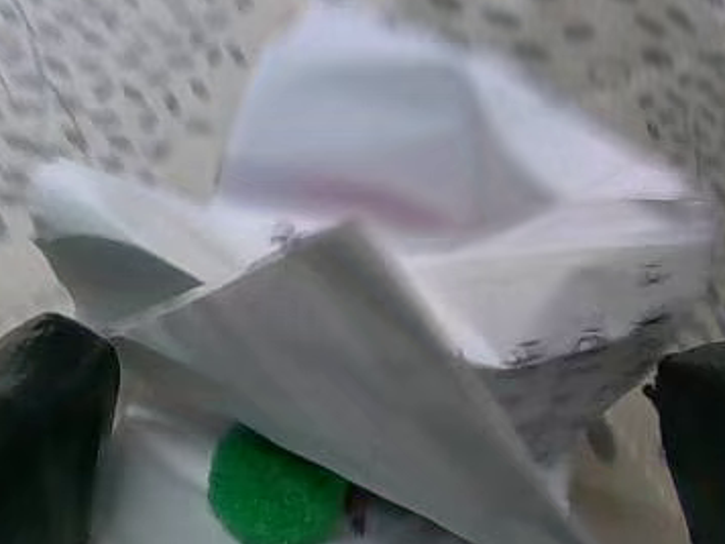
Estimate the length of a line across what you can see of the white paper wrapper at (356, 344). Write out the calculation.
Physical span ≈ 6.3 cm
Opposite edges: (105, 331), (650, 360)
Span in pixels = √((650 − 105)² + (360 − 331)²) = 546 px
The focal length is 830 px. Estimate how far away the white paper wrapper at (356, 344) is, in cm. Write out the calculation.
Distance from the camera = focal length × physical span ÷ span in pixels = 830 × 6.3 ÷ 546 = 9.6 cm
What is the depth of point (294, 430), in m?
0.088
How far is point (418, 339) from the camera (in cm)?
7.1
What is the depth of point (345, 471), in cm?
8.9
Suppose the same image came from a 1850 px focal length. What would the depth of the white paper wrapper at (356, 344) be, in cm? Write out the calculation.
Distance from the camera = focal length × physical span ÷ span in pixels = 1850 × 6.3 ÷ 546 = 21.3 cm
